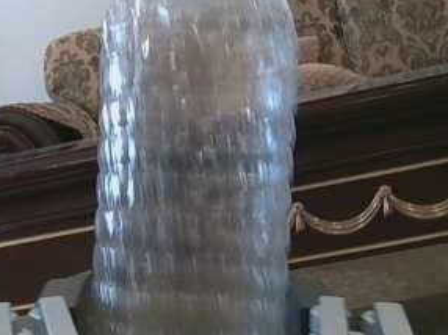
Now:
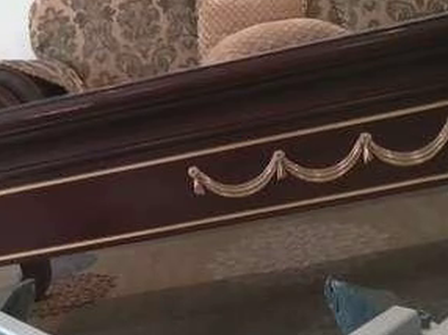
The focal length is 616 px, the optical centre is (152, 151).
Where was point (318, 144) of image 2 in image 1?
[337, 196]
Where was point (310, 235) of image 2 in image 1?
[326, 283]
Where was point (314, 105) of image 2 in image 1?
[332, 157]
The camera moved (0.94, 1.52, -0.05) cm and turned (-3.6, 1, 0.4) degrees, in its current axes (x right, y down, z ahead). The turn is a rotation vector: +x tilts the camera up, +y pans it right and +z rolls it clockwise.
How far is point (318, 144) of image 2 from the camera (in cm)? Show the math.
In image 1: (337, 196)
Lens distortion: small
With the camera's turn undone = (337, 196) rotated by (3.6, -1, -0.4) degrees = (325, 156)
Disparity in y = 156 - 144 = 12 px
Pixels from centre = 156 - 151 = 5 px
Depth = (focal length * move down - pixels from centre * move ahead) / disparity = (616 * 1.52 - 5 * (-0.05)) / 12 = (936.32 - (-0.25)) / 12 = 936.57 / 12 = 78.0 cm
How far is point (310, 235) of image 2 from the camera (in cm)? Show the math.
In image 1: (326, 283)
Lens distortion: small
With the camera's turn undone = (326, 283) rotated by (3.6, -1, -0.4) degrees = (313, 241)
Disparity in y = 241 - 235 = 6 px, too small to triangulate
Depth by eye: about 168.6 cm
